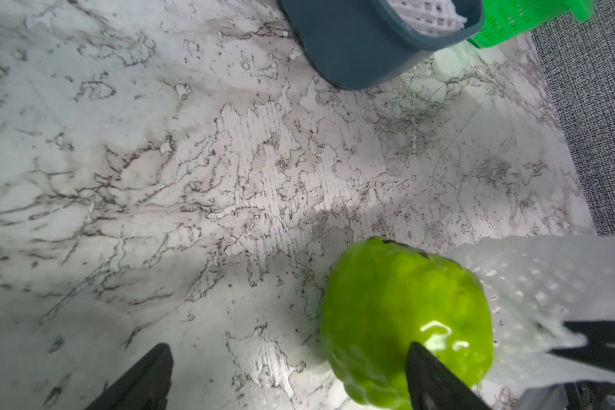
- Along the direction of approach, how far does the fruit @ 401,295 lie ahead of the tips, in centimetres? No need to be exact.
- about 1cm
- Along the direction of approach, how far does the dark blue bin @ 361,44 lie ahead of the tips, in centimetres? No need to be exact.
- about 12cm
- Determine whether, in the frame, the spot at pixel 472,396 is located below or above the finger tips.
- below
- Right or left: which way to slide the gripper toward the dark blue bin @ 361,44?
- right
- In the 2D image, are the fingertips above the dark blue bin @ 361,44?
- no
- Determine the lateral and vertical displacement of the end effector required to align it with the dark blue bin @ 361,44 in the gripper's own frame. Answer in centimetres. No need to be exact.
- right by 5cm; up by 10cm
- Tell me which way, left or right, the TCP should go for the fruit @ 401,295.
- right
